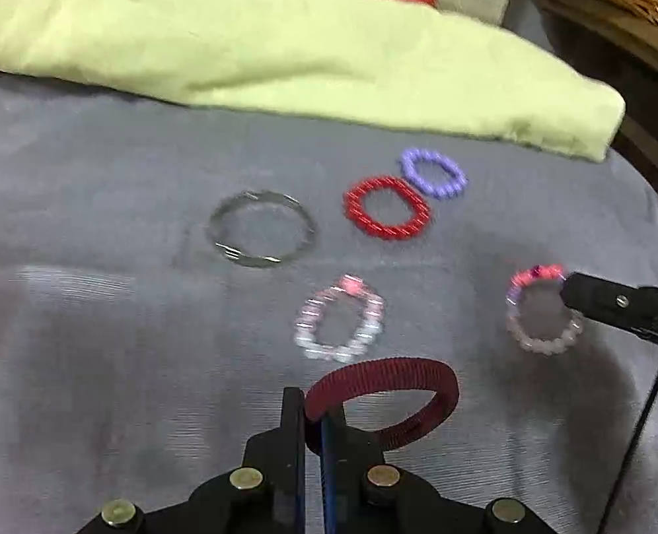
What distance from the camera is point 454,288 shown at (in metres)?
0.238

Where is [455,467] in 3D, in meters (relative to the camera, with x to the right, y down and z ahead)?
(0.059, 0.090, 0.162)

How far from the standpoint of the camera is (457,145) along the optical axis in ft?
1.233

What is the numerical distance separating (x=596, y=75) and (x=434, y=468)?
111.2cm

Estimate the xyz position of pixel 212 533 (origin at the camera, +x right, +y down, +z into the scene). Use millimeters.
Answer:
(-20, 47, 59)

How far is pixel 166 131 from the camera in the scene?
311 mm

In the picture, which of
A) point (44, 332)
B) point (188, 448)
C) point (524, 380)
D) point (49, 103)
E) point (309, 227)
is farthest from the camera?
point (49, 103)

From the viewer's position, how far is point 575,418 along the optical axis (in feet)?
0.614

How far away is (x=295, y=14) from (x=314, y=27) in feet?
0.075

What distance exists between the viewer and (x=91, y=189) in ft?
0.813

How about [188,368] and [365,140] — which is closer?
[188,368]

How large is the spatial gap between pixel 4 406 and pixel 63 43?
1.032ft

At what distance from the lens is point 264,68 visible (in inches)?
13.24

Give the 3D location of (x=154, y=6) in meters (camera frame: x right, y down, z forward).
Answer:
(-0.152, -0.241, 0.288)

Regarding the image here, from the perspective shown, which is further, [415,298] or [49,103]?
[49,103]

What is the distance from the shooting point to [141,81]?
318 millimetres

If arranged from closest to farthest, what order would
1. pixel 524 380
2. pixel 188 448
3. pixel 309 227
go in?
1. pixel 188 448
2. pixel 524 380
3. pixel 309 227

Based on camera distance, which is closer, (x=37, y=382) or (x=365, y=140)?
(x=37, y=382)

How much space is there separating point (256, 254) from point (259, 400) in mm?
91

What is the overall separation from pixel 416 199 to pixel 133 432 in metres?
0.233

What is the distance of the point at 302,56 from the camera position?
340 mm

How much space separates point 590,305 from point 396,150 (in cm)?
22.2

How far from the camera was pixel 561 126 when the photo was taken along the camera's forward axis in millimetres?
398
